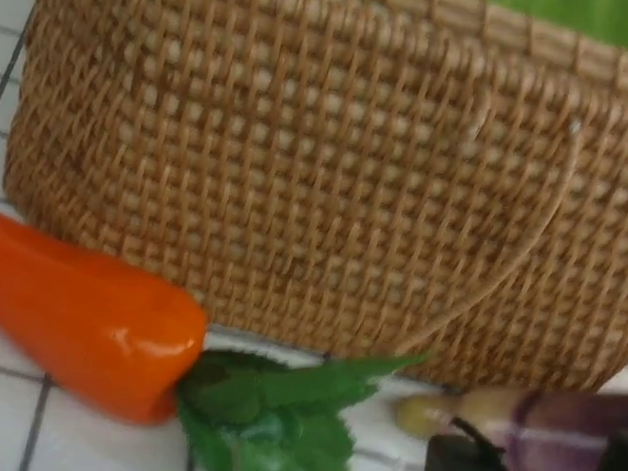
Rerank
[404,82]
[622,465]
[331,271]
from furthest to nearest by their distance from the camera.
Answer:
1. [331,271]
2. [404,82]
3. [622,465]

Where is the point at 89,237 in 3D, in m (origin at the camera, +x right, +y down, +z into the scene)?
(-0.074, 0.001, 0.276)

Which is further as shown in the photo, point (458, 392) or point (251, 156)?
point (458, 392)

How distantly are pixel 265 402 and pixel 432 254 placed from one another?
0.071 m

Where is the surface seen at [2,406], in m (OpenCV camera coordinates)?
(-0.091, 0.050, 0.240)

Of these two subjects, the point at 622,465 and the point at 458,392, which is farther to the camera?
the point at 458,392

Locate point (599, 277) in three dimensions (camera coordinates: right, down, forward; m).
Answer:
(0.088, 0.013, 0.280)

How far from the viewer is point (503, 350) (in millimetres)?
298

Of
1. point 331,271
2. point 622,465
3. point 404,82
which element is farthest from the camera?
point 331,271

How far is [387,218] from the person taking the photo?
25.7 centimetres

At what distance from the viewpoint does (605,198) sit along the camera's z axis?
0.848 feet

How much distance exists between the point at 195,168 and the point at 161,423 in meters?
0.079

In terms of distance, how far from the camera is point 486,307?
0.930ft

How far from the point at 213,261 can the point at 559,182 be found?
104 millimetres

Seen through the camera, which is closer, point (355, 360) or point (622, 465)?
point (622, 465)

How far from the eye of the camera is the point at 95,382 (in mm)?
240

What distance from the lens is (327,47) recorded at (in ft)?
0.741

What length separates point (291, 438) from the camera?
240 millimetres

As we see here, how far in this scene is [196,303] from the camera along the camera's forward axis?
25.7cm

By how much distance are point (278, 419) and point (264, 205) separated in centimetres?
6.4

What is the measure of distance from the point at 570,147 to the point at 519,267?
44mm

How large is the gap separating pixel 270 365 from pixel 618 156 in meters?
0.112

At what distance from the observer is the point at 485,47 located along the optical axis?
23.6 cm
